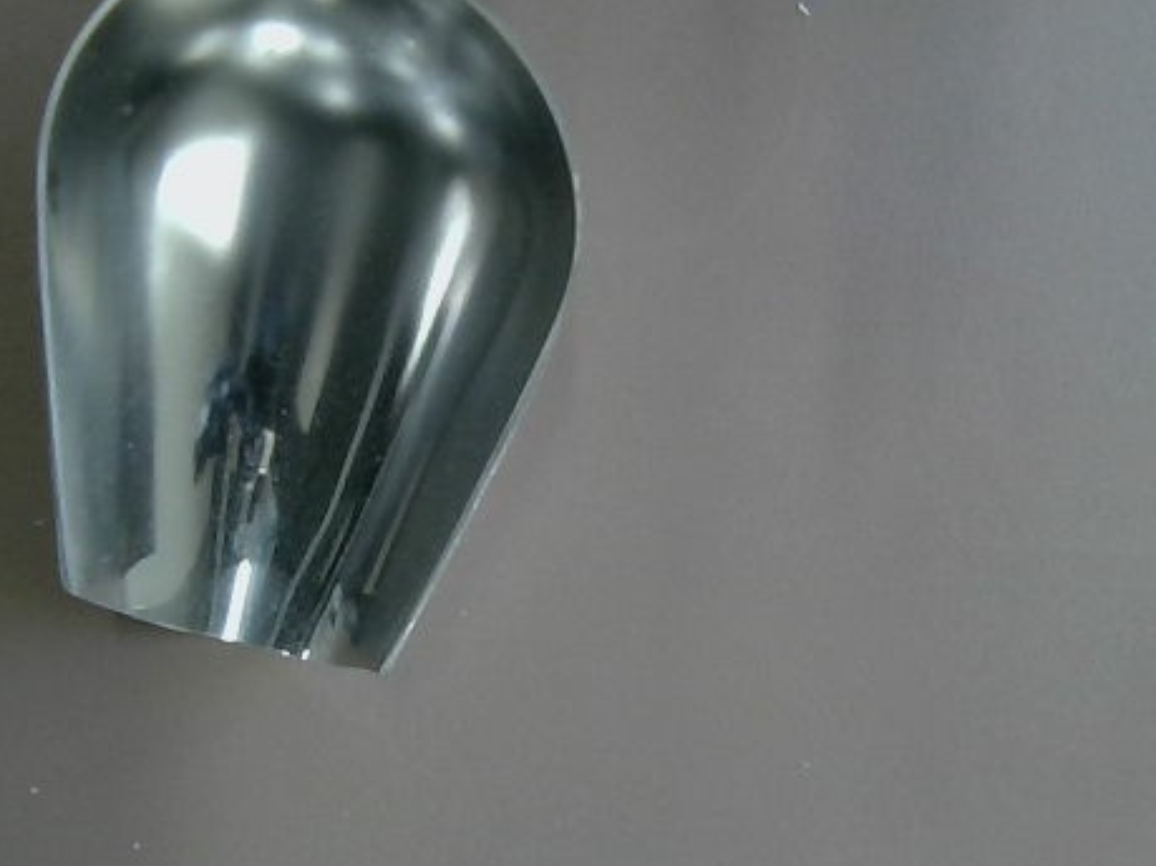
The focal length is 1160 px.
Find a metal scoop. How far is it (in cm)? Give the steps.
Location: (308, 182)
Edges: (44, 281), (565, 281)
Apparent size = 565 − 44 = 521 px
Physical size ≈ 10.7 cm
Distance = focal length × physical size / apparent size = 1160 × 10.7 / 521 = 23.8 cm
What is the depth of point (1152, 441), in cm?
26.9
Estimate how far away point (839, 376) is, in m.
0.26
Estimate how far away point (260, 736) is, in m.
0.27
